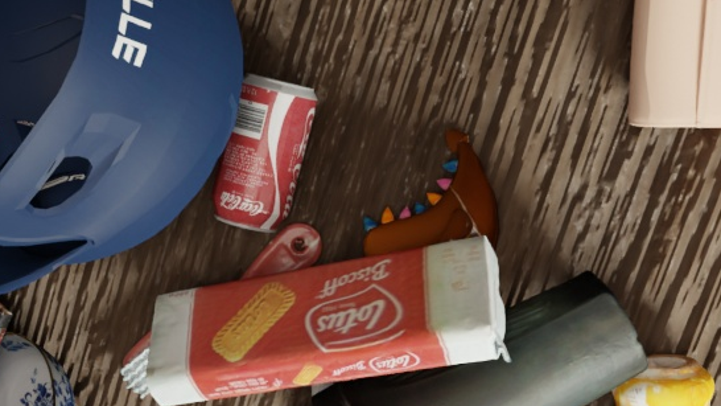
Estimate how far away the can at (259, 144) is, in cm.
79.8
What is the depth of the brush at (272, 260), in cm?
83.4
